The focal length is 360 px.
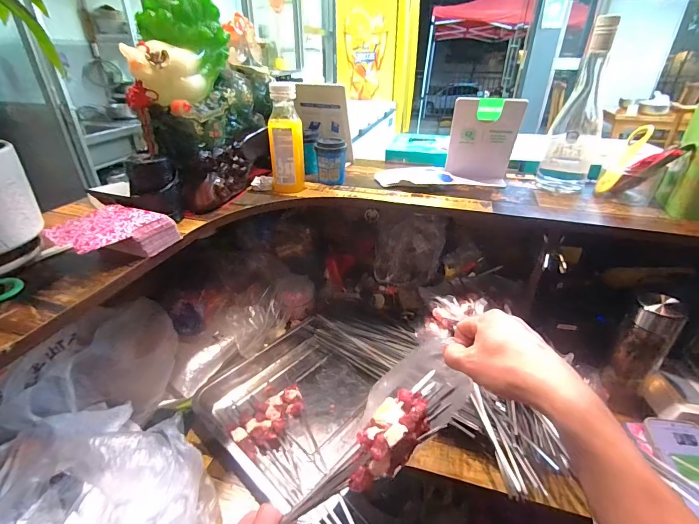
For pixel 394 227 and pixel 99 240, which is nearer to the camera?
pixel 99 240

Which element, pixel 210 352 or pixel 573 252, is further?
pixel 573 252

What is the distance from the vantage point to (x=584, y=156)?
65.0 cm

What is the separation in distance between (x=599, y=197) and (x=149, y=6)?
0.771 meters

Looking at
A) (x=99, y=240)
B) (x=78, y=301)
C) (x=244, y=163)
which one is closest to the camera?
(x=78, y=301)

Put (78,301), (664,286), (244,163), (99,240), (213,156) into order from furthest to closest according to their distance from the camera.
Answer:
(664,286) > (244,163) > (213,156) > (99,240) > (78,301)

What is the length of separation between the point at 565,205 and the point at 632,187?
12.0 cm

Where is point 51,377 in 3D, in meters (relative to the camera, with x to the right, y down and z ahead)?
(-0.414, 0.160, 0.499)

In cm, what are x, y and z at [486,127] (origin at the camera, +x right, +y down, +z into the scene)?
(24.0, -23.6, 63.0)

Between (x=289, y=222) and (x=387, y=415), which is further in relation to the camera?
(x=289, y=222)

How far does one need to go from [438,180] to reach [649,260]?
1.492ft

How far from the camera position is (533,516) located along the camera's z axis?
0.898m

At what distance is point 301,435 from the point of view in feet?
1.821

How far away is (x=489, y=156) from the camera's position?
667mm

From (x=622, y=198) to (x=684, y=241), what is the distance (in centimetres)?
15.7

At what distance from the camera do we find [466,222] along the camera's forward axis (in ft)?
2.528

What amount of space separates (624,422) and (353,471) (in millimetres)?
471

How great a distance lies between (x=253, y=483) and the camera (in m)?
0.481

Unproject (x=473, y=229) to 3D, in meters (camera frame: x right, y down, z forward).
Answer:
(0.267, -0.070, 0.771)

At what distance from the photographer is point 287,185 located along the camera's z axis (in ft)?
2.037

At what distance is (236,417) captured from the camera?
0.579 meters

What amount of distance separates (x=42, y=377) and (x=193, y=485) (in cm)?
26.2

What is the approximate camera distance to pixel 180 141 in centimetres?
53.8
